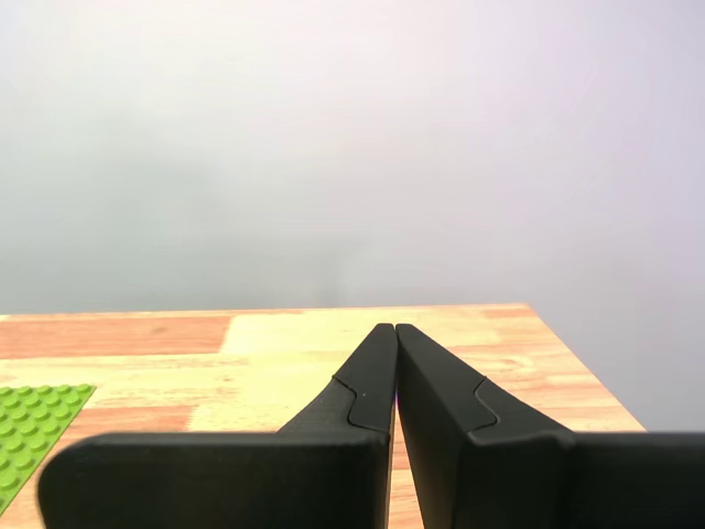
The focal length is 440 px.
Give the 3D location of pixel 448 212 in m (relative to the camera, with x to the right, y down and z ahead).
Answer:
(0.212, -0.125, 1.039)

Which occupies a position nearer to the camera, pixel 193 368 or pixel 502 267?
pixel 193 368

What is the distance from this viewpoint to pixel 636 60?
93.4 cm

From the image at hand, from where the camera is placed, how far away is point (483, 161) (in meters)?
1.00

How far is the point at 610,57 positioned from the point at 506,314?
0.75 meters

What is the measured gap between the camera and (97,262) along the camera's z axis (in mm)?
1019

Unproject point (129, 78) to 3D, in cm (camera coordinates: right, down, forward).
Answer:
(-47.0, -37.9, 87.9)

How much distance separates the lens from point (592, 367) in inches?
48.47

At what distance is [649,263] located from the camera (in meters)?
1.12

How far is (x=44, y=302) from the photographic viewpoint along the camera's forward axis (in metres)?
1.04

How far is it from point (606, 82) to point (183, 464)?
1146 millimetres

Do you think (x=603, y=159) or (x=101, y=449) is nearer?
(x=101, y=449)

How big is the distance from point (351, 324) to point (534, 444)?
0.45 meters

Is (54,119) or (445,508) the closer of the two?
(445,508)

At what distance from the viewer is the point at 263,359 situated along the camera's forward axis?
1.402 ft

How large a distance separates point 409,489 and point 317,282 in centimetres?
81.5

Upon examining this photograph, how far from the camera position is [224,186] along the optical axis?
3.208ft

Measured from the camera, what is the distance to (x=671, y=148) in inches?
39.82

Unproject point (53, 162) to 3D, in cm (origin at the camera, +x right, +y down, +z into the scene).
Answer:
(-66.0, -22.0, 92.7)

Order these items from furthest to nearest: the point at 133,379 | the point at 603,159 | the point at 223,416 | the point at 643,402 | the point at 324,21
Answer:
1. the point at 643,402
2. the point at 603,159
3. the point at 324,21
4. the point at 133,379
5. the point at 223,416

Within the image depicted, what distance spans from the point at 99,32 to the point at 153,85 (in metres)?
0.13

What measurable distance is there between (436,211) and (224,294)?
1.836 ft

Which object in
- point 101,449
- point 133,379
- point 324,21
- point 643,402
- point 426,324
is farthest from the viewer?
point 643,402
